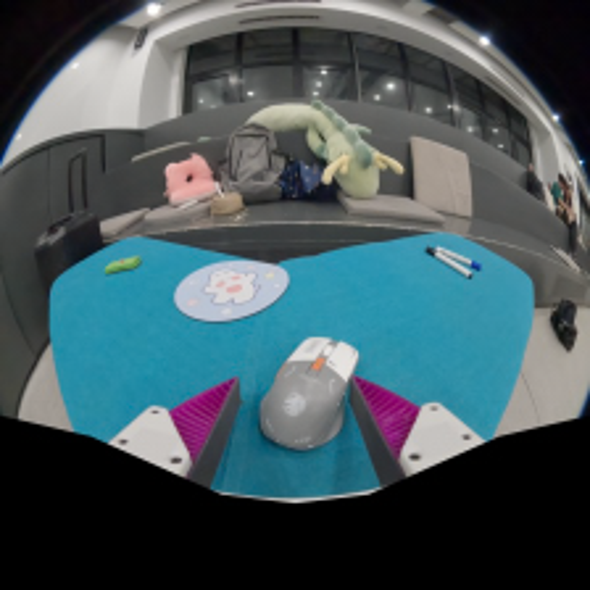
Measured from the camera, the spot at pixel 196,377 is 22.0 cm away.
When the spot at pixel 422,306 and the spot at pixel 246,101 are compared by distance to the camera, the closer is the spot at pixel 422,306.
The spot at pixel 309,119 sits deeper in the scene than the spot at pixel 351,430, by 78.3 cm.
From where the picture was taken, the spot at pixel 417,377 is about 21.3 cm away.
The estimated depth of the spot at pixel 380,254 from the camera is 50.6 cm.
